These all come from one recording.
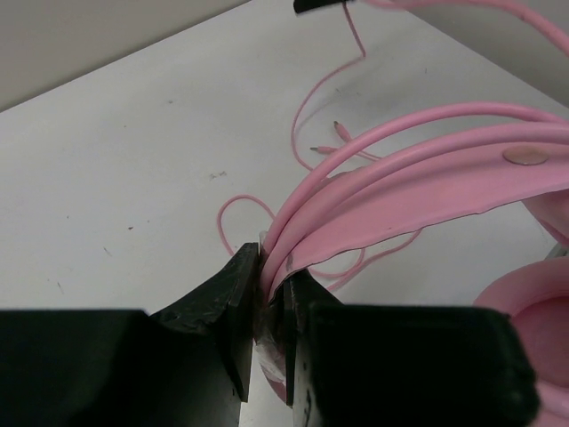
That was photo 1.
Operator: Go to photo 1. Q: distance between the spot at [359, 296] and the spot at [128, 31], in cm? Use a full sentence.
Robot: Measured in 3D, the distance from the spot at [359, 296] to the spot at [128, 31] is 56.7cm.
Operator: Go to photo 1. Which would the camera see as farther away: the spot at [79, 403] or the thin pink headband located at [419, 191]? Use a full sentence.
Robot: Between the spot at [79, 403] and the thin pink headband located at [419, 191], the more distant from the lens is the thin pink headband located at [419, 191].
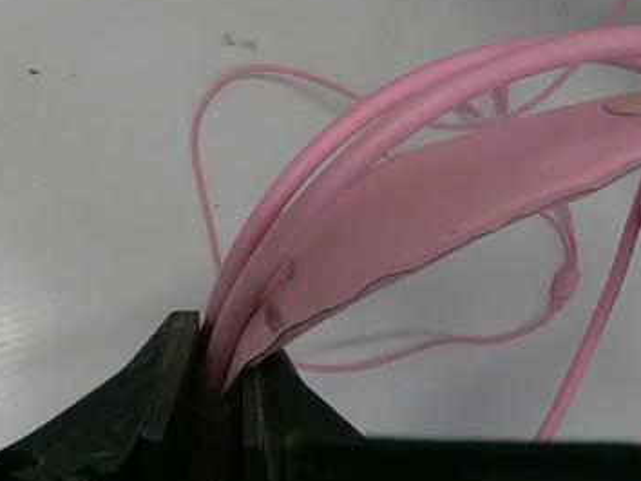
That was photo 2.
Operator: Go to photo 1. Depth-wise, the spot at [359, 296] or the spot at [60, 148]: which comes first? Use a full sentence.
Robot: Between the spot at [359, 296] and the spot at [60, 148], the one that comes first in depth is the spot at [359, 296].
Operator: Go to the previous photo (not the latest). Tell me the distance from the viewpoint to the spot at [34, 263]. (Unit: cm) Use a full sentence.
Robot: The estimated depth of the spot at [34, 263] from the camera is 42.1cm.
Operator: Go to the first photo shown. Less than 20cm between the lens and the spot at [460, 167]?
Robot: Yep.
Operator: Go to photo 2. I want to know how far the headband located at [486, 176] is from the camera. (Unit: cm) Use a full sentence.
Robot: The headband located at [486, 176] is at a depth of 12.2cm.
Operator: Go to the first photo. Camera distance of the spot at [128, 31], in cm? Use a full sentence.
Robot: The spot at [128, 31] appears at a camera distance of 58.6cm.
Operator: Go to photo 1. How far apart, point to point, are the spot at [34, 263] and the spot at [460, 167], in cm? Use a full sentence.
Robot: In the real scene, the spot at [34, 263] and the spot at [460, 167] are separated by 48.2cm, point to point.
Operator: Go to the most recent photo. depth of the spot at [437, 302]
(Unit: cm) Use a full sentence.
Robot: The estimated depth of the spot at [437, 302] from the camera is 50.7cm.
